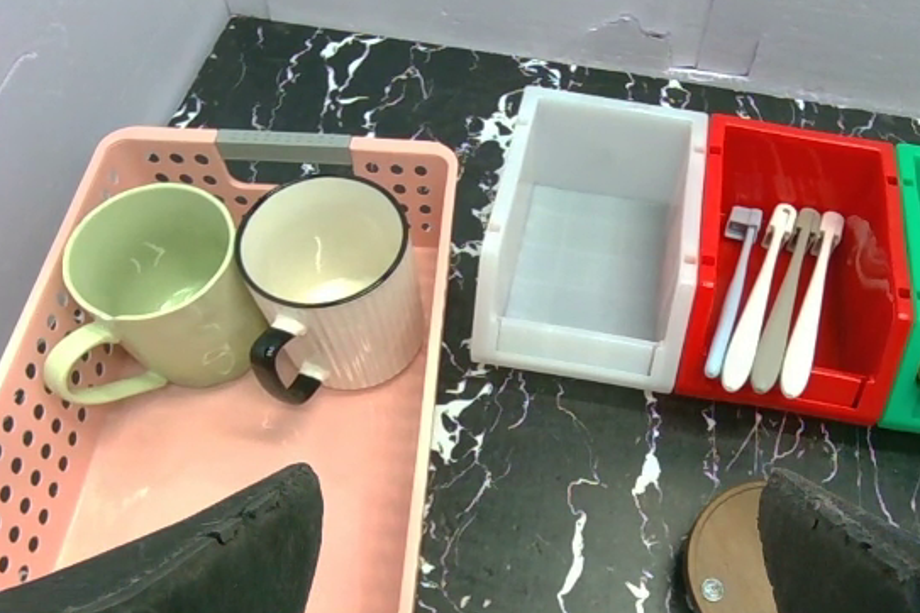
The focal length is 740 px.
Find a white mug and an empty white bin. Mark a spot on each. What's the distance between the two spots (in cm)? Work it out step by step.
White mug: pixel (329, 256), depth: about 41.2 cm
Empty white bin: pixel (592, 256), depth: about 50.1 cm
Difference across the image: about 15.4 cm
Depth difference = 50.1 - 41.2 = 8.9 cm
Distance = sqrt(difference across the image^2 + depth difference^2) = sqrt(15.4^2 + 8.9^2) = 17.8 cm
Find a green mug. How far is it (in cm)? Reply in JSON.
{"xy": [151, 273], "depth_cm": 41.8}
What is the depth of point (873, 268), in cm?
43.8
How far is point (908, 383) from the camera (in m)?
0.410
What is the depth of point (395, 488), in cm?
41.1
